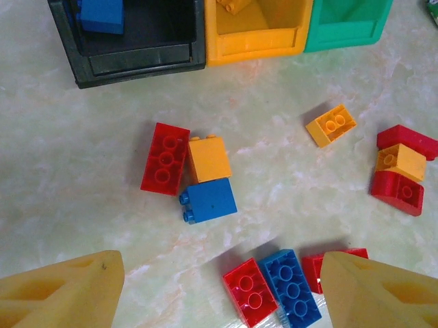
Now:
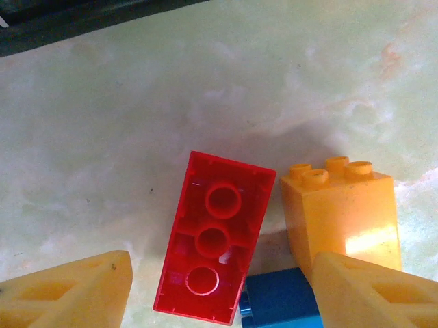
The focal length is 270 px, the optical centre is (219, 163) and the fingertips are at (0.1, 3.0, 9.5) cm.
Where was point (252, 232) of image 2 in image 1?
[182, 156]
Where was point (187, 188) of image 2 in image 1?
[155, 138]
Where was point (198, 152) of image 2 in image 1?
[159, 123]
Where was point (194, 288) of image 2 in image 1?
[159, 180]
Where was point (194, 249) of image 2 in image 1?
[158, 163]
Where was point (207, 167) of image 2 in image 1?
[163, 129]
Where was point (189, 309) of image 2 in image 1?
[157, 189]
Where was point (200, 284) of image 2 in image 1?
[162, 178]
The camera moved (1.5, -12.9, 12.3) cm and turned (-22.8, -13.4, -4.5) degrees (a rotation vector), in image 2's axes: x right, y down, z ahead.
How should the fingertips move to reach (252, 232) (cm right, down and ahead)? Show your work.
Match in image 1: (182, 156)
Lens distortion: small
With the camera's turn undone = (182, 156) rotated by (22.8, 13.4, 4.5) degrees = (251, 40)
Disparity in y = 40 - 232 = -192 px
Pixels from centre = 40 - 163 = -123 px
Depth = (focal length · move down - pixels from centre · move ahead) / disparity = (270 · (-12.9) - (-123) · 12.3) / (-192) = (-3483 - (-1512.9)) / (-192) = -1970.1 / (-192) = 10.3 cm
Right of the camera = (x - centre x) · depth / focal length = (252 - 219) · 10.3 / 270 = 1.3 cm
Down from the camera = (y - centre y) · depth / focal length = (232 - 163) · 10.3 / 270 = 2.6 cm
From the fingertips = (right, down, depth) - fingertips = (1.3, 2.6, 10.3) - (0.1, 3.0, 9.5) = (1.2, -0.4, 0.8) cm
If I closed now, would that point be between the fingertips? maybe
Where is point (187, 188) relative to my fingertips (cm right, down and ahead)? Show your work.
Match in image 1: (155, 138)
Lens distortion: small
With the camera's turn undone = (155, 138) rotated by (22.8, 13.4, 4.5) degrees = (223, 18)
Disparity in y = 18 - 188 = -170 px
Pixels from centre = 18 - 163 = -145 px
Depth = (focal length · move down - pixels from centre · move ahead) / disparity = (270 · (-12.9) - (-145) · 12.3) / (-170) = (-3483 - (-1783.5)) / (-170) = -1699.5 / (-170) = 10.0 cm
Right of the camera = (x - centre x) · depth / focal length = (187 - 219) · 10.0 / 270 = -1.2 cm
Down from the camera = (y - centre y) · depth / focal length = (188 - 163) · 10.0 / 270 = 0.9 cm
From the fingertips = (right, down, depth) - fingertips = (-1.2, 0.9, 10.0) - (0.1, 3.0, 9.5) = (-1.3, -2.1, 0.5) cm
If I closed now, would that point be between the fingertips? maybe
